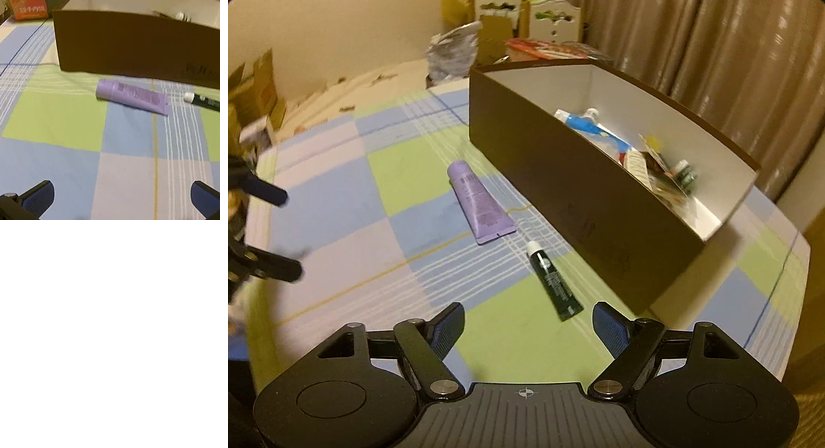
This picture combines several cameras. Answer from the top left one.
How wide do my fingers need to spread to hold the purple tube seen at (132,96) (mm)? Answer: I'd estimate 31mm.
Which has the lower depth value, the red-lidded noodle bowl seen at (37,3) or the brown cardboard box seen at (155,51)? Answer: The brown cardboard box is closer.
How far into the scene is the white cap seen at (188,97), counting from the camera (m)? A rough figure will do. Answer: I'd say 0.32m.
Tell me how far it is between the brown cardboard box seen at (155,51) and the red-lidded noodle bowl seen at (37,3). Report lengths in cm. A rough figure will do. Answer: approx 35cm
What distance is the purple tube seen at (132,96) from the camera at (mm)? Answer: About 300mm.
